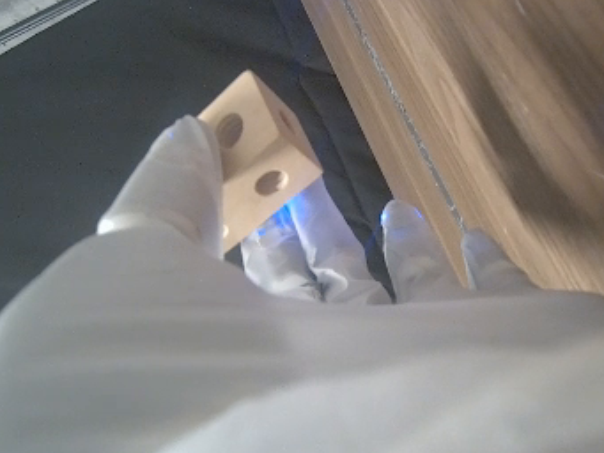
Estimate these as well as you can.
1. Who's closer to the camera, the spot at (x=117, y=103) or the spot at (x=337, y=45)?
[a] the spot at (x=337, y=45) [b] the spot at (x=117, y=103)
a
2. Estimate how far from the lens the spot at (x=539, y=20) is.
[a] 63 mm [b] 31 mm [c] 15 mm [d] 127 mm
d
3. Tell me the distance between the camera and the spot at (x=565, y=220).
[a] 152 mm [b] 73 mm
a
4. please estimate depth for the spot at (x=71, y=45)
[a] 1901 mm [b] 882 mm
b
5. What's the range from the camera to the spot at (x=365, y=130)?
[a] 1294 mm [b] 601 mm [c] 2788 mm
b
